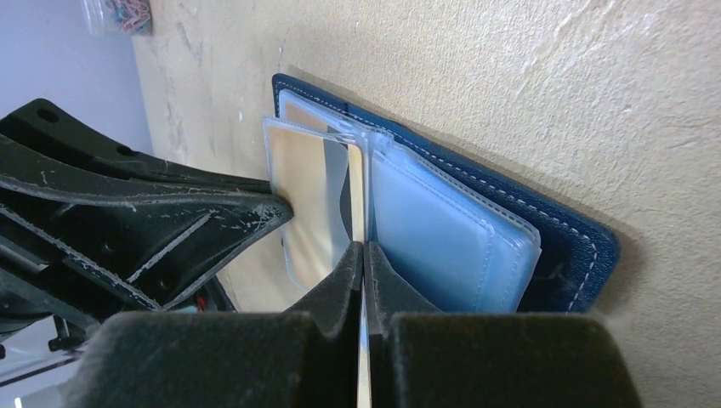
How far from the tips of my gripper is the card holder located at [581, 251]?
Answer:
8.3 cm
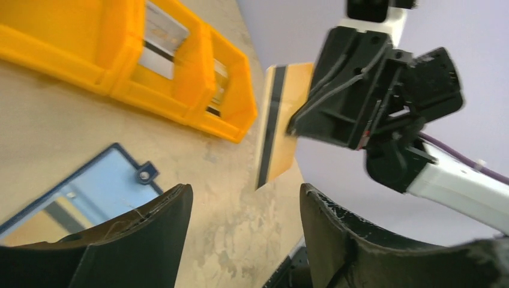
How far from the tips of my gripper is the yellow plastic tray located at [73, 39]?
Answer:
31.5 cm
